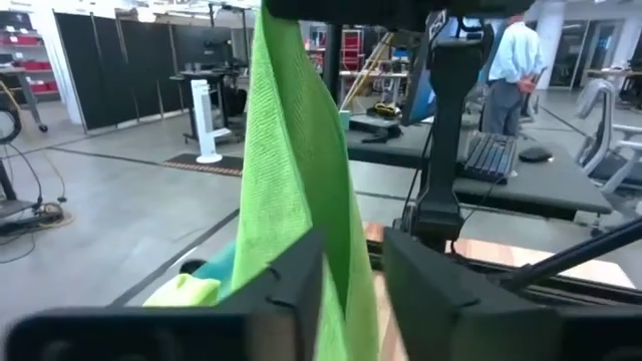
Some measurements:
The remaining forward travel before the fingers are even with the hanging lime green towel near (292, 170) is 0.04m.
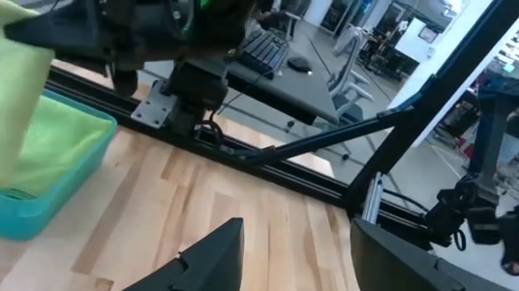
The remaining forward travel before the fingers are even with the bin near (15, 218) is 0.16m.
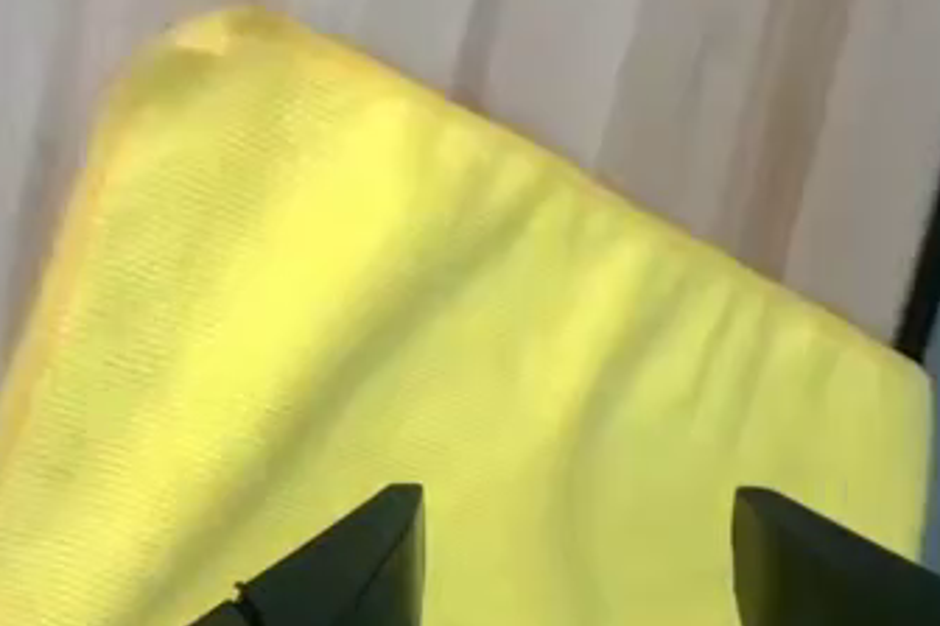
The remaining forward travel before the fingers are even with the cloth near (432, 387) is 0.12m.
